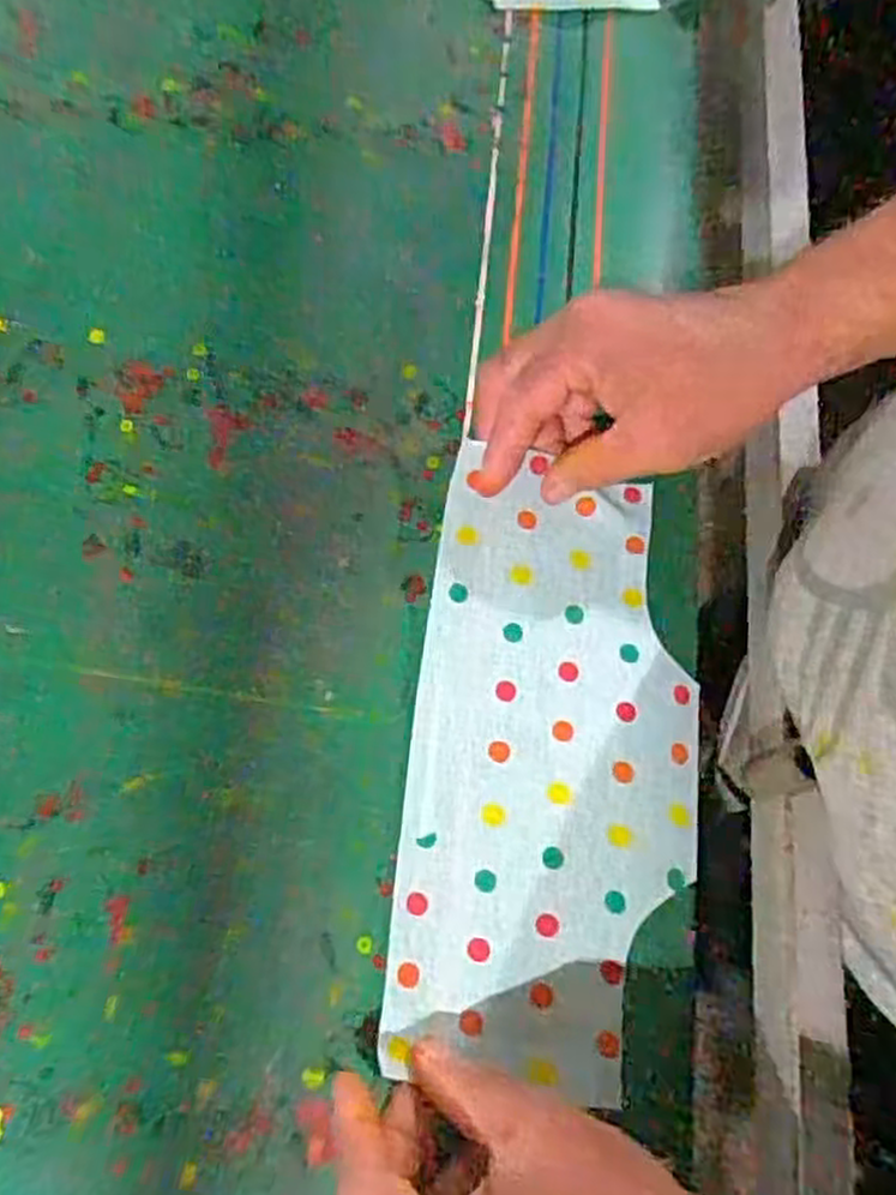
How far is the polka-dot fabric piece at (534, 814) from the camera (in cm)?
40.8
